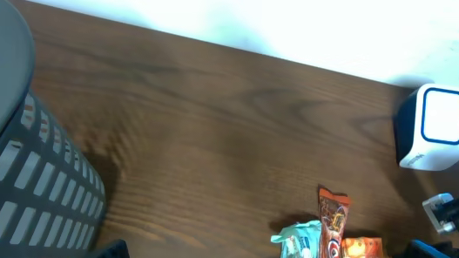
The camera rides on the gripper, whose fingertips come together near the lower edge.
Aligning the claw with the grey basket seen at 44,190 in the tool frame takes 17.6 cm to the left and 5.2 cm down.
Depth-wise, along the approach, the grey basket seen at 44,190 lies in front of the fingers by 11.9 cm.
